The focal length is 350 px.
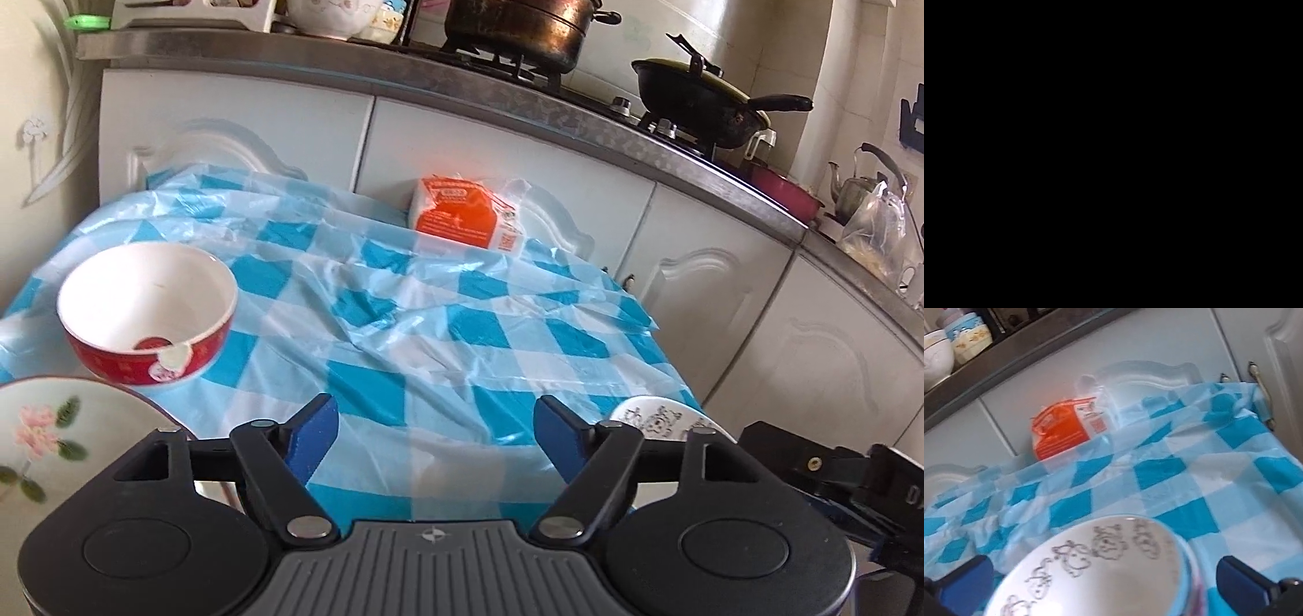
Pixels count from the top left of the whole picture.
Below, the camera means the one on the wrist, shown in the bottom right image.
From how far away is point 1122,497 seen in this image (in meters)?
0.374

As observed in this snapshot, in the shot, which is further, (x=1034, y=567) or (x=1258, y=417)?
(x=1258, y=417)

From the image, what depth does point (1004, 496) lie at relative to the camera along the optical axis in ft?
1.662

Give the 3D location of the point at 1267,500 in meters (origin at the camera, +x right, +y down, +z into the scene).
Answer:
(0.121, 0.029, 0.261)

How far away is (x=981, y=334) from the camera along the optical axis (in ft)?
2.245

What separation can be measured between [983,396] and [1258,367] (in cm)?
46.1

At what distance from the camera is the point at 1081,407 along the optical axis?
50.2 centimetres

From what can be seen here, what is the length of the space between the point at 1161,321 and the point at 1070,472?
0.265m

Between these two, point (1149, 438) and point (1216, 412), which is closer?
point (1216, 412)

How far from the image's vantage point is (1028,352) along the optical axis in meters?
0.513

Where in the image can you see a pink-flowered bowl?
[1197, 613]

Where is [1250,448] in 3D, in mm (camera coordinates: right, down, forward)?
(132, -13, 327)

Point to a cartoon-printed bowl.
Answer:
(1094,584)

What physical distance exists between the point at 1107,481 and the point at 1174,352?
246 millimetres

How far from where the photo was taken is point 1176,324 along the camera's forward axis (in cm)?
51.1

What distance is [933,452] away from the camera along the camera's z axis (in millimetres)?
617

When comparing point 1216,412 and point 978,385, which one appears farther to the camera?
point 978,385

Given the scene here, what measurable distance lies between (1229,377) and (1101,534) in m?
0.443

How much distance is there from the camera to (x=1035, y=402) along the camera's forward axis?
22.56 inches
